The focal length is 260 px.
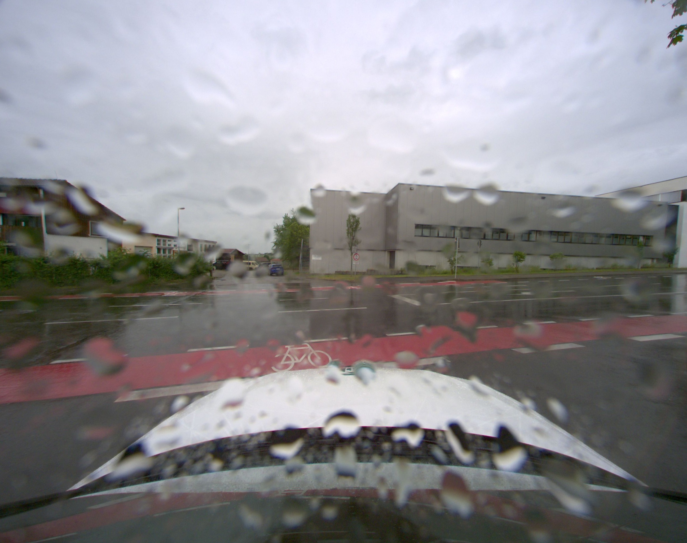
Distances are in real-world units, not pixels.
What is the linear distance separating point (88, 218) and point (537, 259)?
4924 cm

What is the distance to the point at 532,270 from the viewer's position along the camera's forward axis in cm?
2727

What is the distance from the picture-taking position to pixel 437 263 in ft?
100

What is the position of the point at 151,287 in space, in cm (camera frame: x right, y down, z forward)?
(-1483, 129, 1937)

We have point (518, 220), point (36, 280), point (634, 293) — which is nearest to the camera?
point (634, 293)

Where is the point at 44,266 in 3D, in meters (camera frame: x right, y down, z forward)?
(-17.71, -0.18, 14.99)

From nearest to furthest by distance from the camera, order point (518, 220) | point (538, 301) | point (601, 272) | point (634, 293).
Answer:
point (538, 301) → point (634, 293) → point (601, 272) → point (518, 220)

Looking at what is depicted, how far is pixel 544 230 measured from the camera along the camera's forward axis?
3192cm

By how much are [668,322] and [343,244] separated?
28.6 m

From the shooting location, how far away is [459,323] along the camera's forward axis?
690 cm

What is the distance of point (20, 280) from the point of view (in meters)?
14.5

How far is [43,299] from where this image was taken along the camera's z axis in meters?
14.9

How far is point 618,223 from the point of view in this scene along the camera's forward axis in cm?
3309

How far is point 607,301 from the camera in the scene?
10654 mm

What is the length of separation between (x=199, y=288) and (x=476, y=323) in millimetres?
24463

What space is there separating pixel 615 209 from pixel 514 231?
552 inches

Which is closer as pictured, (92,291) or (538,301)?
(538,301)

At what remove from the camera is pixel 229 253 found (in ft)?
182

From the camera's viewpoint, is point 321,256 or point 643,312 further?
point 321,256

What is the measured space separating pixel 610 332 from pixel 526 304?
3909mm

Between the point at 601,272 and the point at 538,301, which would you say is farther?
the point at 601,272

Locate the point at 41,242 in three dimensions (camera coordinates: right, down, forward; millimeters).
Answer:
(-25272, -2208, 21184)

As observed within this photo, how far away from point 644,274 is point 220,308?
35478 millimetres
